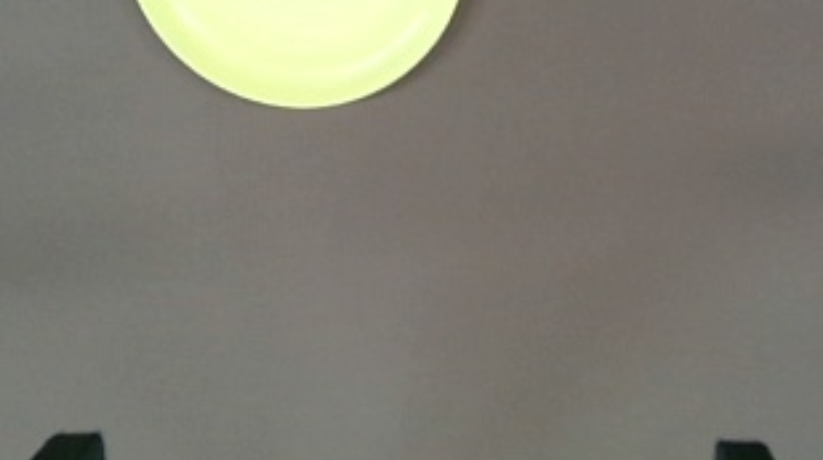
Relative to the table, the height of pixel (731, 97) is 0.0cm.
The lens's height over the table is 56.7cm.
